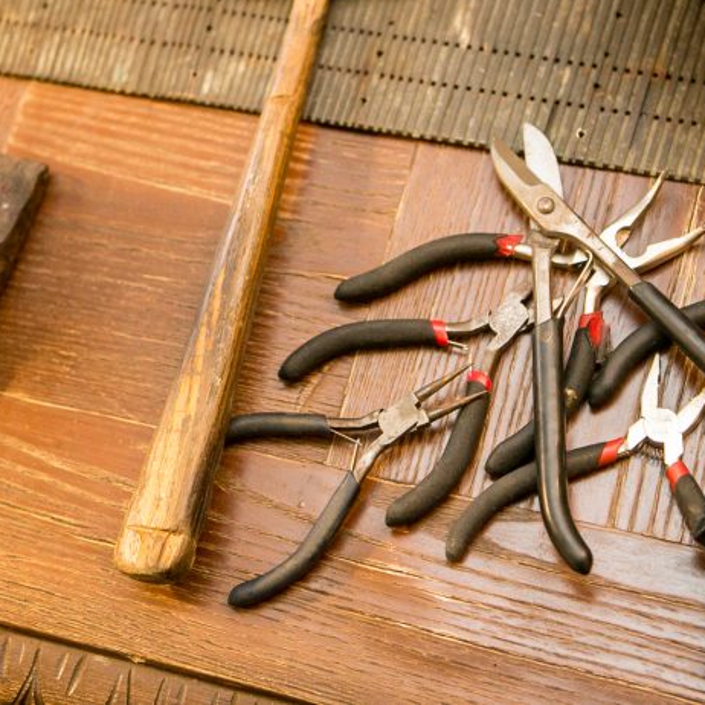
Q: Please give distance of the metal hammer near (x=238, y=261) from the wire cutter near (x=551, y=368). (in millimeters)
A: 141 millimetres.
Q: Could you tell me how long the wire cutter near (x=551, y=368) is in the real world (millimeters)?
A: 169 millimetres.
